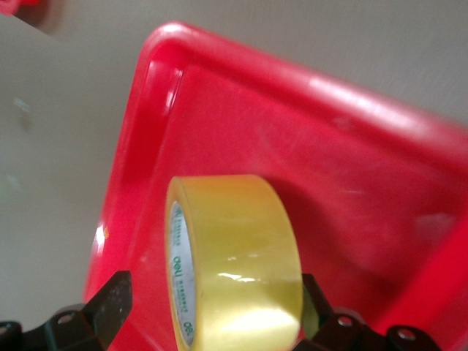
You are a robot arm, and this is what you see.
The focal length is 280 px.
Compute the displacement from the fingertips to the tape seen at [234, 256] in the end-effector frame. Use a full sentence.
To touch the tape seen at [234, 256], the robot must shift its gripper 0.4 inches to the right, 1.1 inches up and 1.4 inches back.
